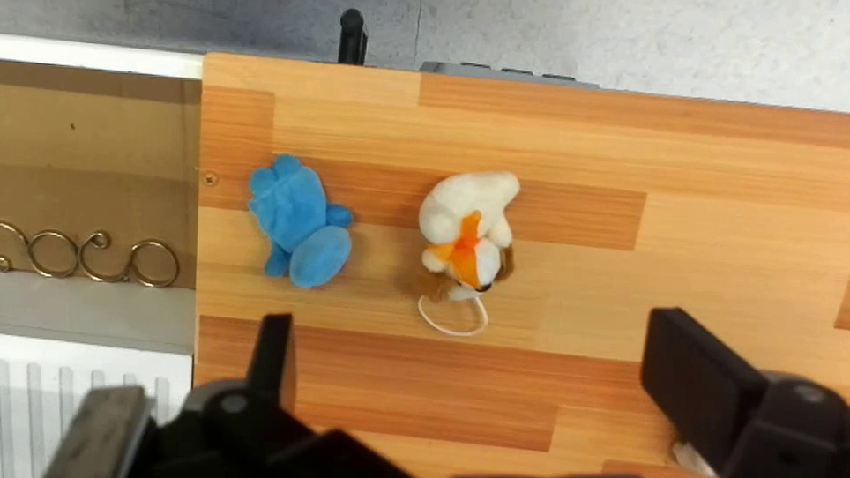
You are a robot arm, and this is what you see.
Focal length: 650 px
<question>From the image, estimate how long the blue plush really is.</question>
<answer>I'd guess 0.070 m.</answer>
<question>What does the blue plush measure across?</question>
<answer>About 0.046 m, judging by the image.</answer>
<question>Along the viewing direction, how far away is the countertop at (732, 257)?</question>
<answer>Around 0.353 m.</answer>
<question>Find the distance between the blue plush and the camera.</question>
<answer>Approximately 0.323 m.</answer>
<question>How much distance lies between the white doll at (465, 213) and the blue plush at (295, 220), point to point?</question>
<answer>Estimated: 0.087 m.</answer>
